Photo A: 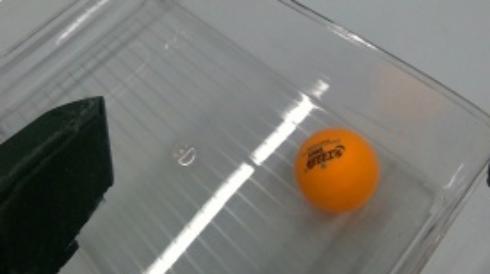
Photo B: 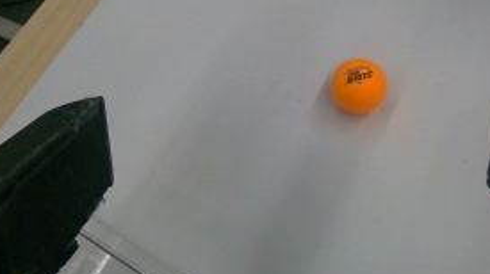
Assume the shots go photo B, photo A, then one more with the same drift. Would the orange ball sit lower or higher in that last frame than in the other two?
lower
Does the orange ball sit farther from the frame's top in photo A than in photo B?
yes
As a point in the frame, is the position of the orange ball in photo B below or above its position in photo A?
above
